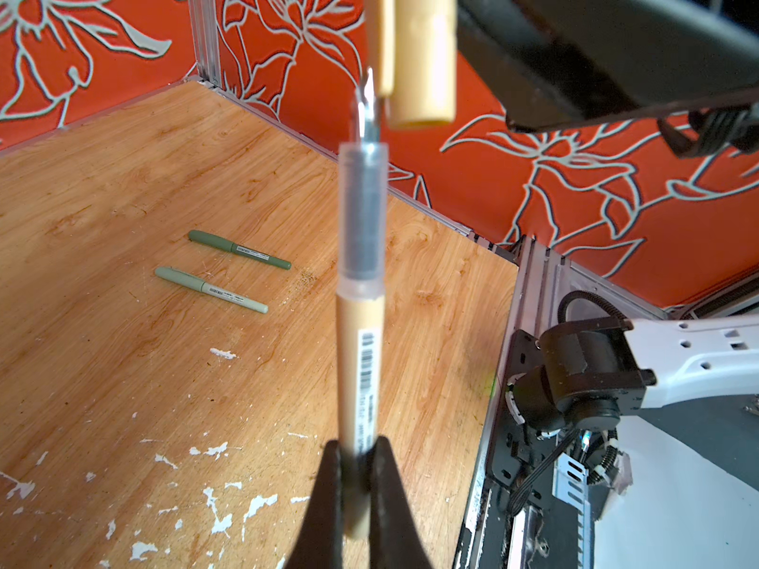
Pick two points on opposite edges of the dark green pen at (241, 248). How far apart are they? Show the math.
Actual span ≈ 13.9 cm
Opposite edges: (189, 233), (291, 264)
Apparent span = √((291 − 189)² + (264 − 233)²) = 107 px
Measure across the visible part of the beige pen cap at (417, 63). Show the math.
Actual span ≈ 1.1 cm
Opposite edges: (394, 63), (456, 64)
Apparent span = √((456 − 394)² + (64 − 63)²) = 62 px
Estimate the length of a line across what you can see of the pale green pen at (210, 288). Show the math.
Actual span ≈ 14.0 cm
Opposite edges: (156, 269), (267, 309)
Apparent span = √((267 − 156)² + (309 − 269)²) = 118 px
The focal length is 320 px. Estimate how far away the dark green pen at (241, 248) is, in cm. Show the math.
Distance = focal length × actual span ÷ apparent span = 320 × 13.9 ÷ 107 = 41.6 cm
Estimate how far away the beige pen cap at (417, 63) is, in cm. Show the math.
Distance = focal length × actual span ÷ apparent span = 320 × 1.1 ÷ 62 = 5.7 cm
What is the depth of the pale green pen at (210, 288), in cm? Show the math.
Distance = focal length × actual span ÷ apparent span = 320 × 14.0 ÷ 118 = 38.0 cm
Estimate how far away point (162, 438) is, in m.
0.30
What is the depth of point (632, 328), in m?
0.30
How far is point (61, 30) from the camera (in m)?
0.46
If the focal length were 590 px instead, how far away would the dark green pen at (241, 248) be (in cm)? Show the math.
Distance = focal length × actual span ÷ apparent span = 590 × 13.9 ÷ 107 = 76.6 cm
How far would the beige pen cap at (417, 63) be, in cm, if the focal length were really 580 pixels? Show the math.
Distance = focal length × actual span ÷ apparent span = 580 × 1.1 ÷ 62 = 10.3 cm
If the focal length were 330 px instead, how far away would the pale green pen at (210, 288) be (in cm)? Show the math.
Distance = focal length × actual span ÷ apparent span = 330 × 14.0 ÷ 118 = 39.2 cm
